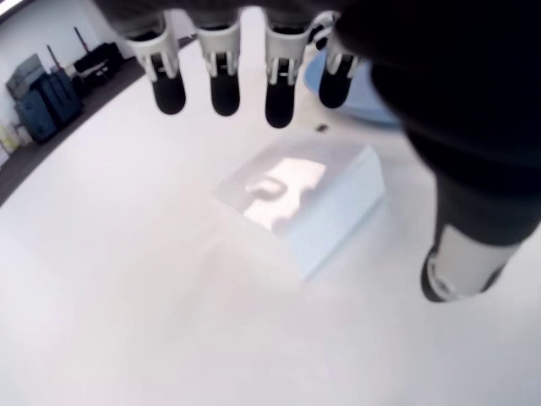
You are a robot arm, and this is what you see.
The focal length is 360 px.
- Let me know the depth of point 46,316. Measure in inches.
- 7.5 in
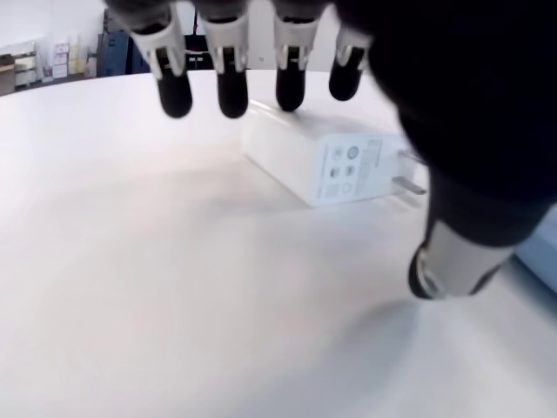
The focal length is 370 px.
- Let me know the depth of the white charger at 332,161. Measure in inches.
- 5.0 in
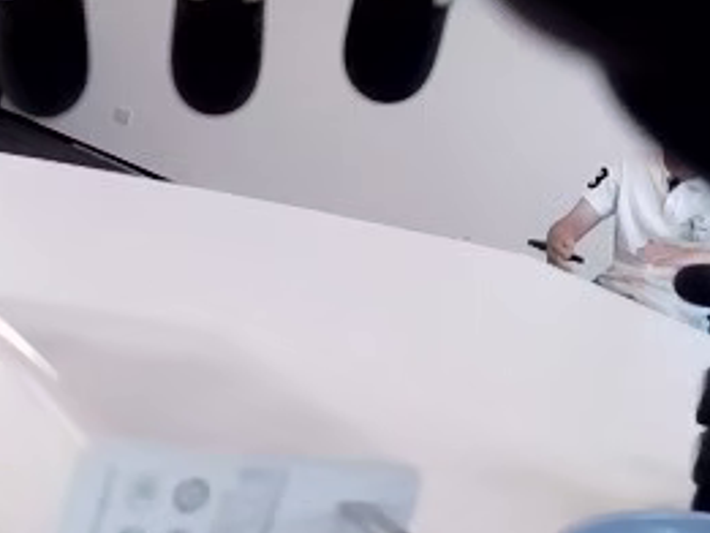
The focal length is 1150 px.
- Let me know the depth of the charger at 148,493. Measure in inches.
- 5.5 in
